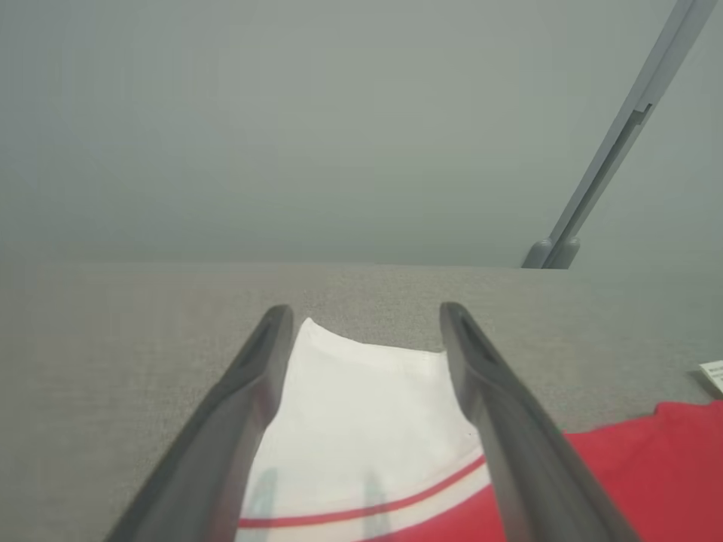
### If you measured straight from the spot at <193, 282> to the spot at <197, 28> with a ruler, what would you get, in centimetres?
approximately 29.6 centimetres

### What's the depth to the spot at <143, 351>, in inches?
approximately 8.1 inches

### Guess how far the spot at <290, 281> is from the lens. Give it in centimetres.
approximately 28.0 centimetres

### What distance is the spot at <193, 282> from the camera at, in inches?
approximately 10.3 inches

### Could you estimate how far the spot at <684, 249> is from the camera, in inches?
approximately 27.9 inches

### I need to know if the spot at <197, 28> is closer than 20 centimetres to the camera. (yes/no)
no

